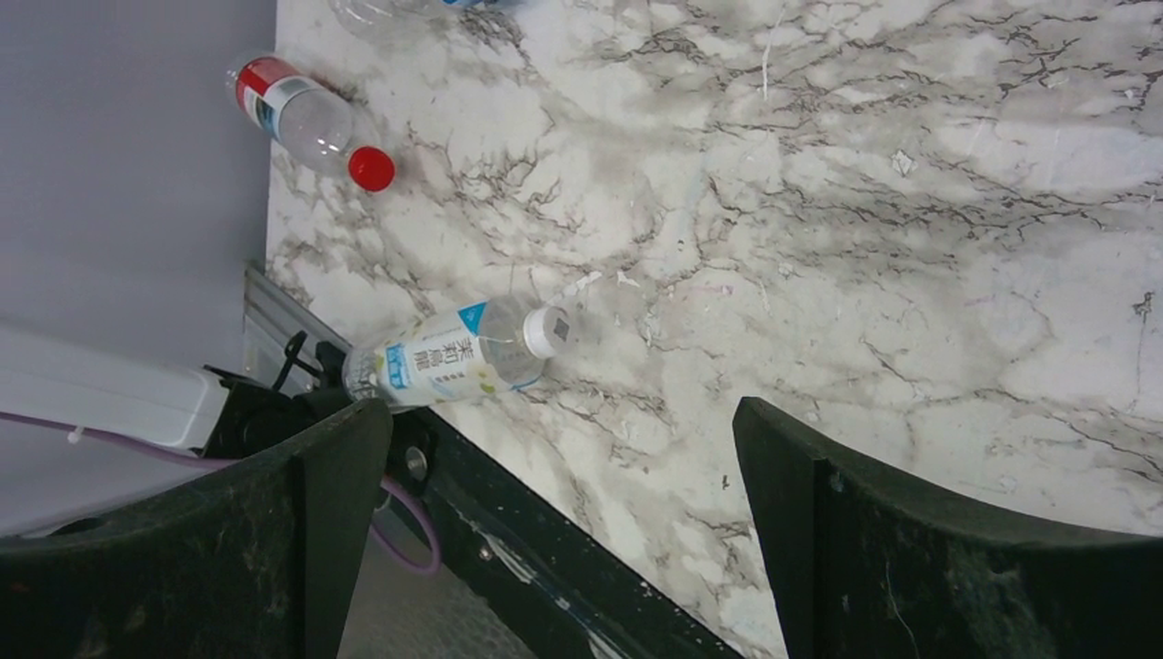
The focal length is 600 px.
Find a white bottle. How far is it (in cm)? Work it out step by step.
Pixel: (313, 122)
Opposite edges: (291, 154), (331, 92)
Span in the image = √((331 - 291)² + (154 - 92)²) = 74 px
True span ≈ 6.1 cm
Depth = focal length × true span / span in the image = 600 × 6.1 / 74 = 49.5 cm
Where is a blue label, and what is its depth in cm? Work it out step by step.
Pixel: (398, 360)
Opposite edges: (394, 345), (400, 389)
Span in the image = √((400 - 394)² + (389 - 345)²) = 44 px
True span ≈ 3.1 cm
Depth = focal length × true span / span in the image = 600 × 3.1 / 44 = 42.3 cm
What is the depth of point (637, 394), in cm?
36.3
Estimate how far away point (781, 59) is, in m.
0.281
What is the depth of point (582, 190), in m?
0.369
